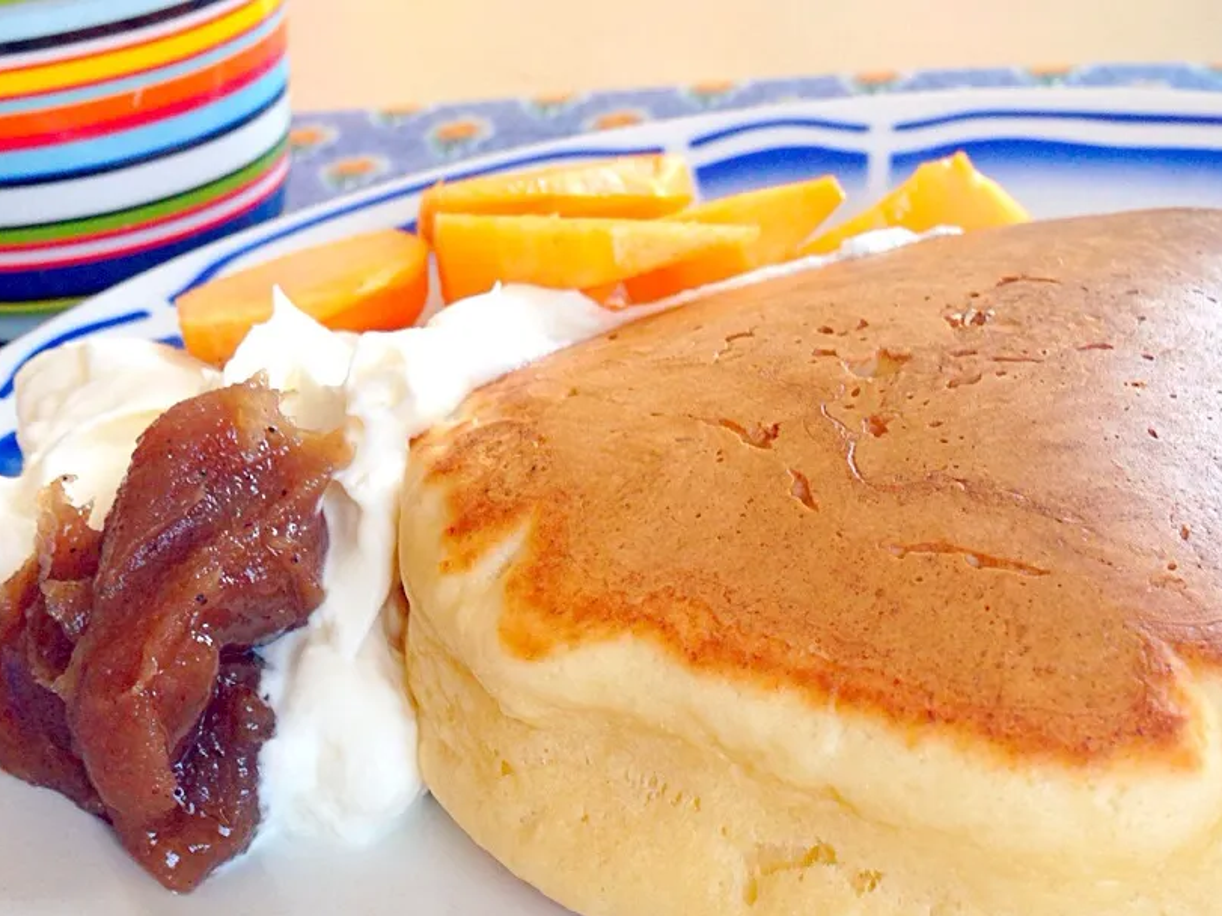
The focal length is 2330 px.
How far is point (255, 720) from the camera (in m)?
0.289
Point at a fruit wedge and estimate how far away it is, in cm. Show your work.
Pixel: (565, 250)
Edge pixels: (439, 256), (755, 238)
Size in the image = sqrt((755 - 439)**2 + (256 - 238)**2) = 317 px
Physical size ~ 4.5 cm
Depth = focal length * physical size / size in the image = 2330 * 4.5 / 317 = 33.1 cm
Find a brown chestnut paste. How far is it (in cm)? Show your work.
Pixel: (164, 632)
Edge pixels: (97, 812), (255, 387)
Size in the image = sqrt((255 - 97)**2 + (812 - 387)**2) = 453 px
Physical size ~ 5.6 cm
Depth = focal length * physical size / size in the image = 2330 * 5.6 / 453 = 28.8 cm
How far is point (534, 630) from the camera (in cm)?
26.6
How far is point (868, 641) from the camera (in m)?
0.254
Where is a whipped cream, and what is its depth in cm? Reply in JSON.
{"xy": [362, 604], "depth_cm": 29.2}
